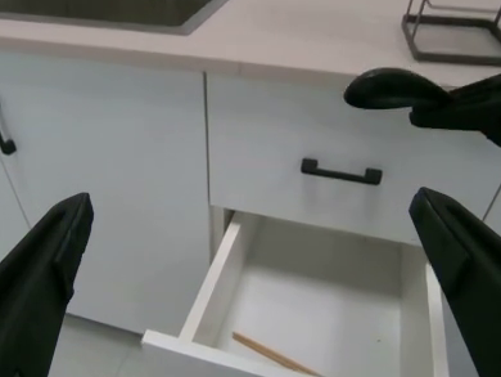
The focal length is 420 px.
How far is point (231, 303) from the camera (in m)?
0.734
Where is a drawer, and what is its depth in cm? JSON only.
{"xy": [281, 124], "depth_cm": 54.0}
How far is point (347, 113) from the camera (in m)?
0.507
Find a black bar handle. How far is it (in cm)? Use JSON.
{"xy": [373, 178], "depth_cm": 53.6}
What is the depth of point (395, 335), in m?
0.693
